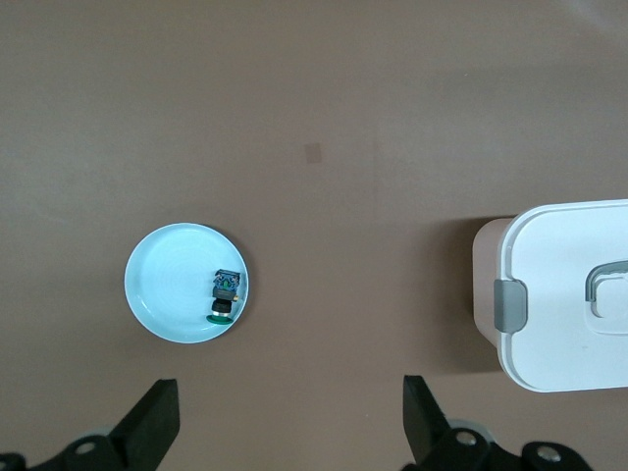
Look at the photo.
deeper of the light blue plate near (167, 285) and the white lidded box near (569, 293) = light blue plate
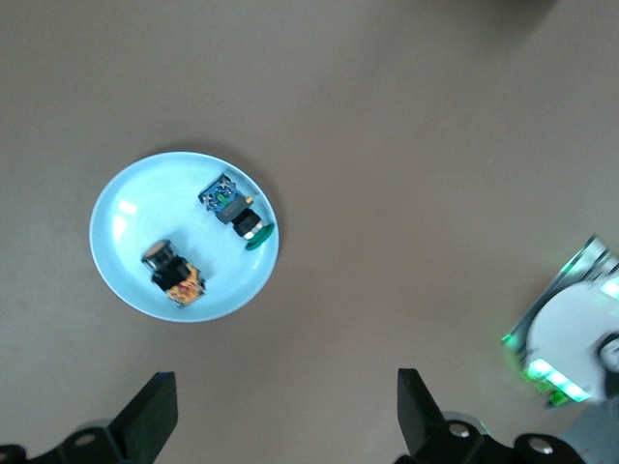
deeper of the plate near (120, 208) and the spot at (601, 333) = spot at (601, 333)
